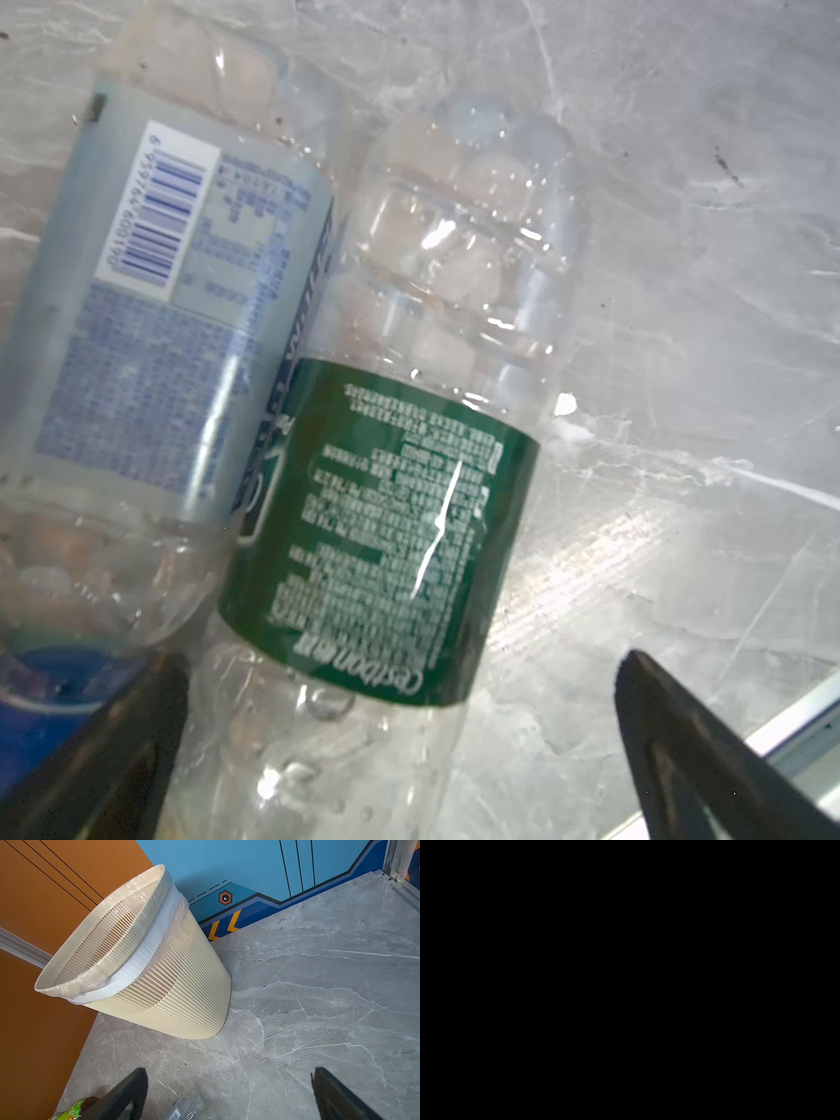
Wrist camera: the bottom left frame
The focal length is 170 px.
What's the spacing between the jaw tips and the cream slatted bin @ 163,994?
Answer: Around 20.8 cm
